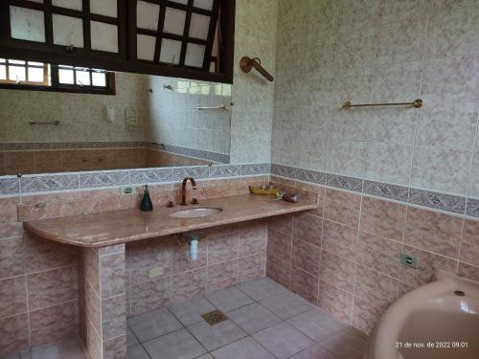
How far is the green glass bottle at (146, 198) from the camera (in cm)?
238.5
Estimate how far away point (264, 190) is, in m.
3.000
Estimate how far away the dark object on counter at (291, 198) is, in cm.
279.3
